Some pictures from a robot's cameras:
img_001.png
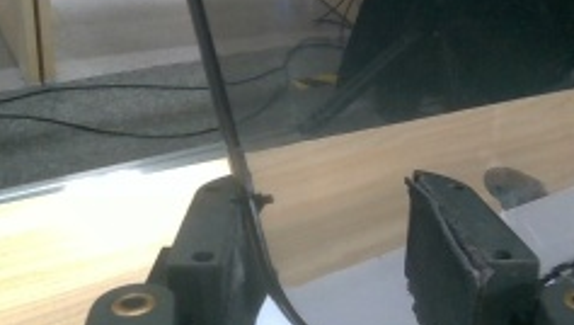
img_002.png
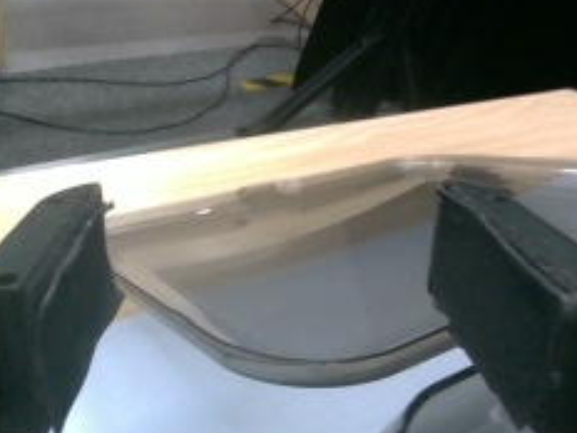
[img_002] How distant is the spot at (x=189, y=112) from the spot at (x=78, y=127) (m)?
0.31 meters

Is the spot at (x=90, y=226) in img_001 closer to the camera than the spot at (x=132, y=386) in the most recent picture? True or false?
false

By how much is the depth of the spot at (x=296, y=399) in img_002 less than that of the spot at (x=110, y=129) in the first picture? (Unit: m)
1.09 meters

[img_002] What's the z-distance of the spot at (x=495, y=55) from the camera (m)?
1.34 meters

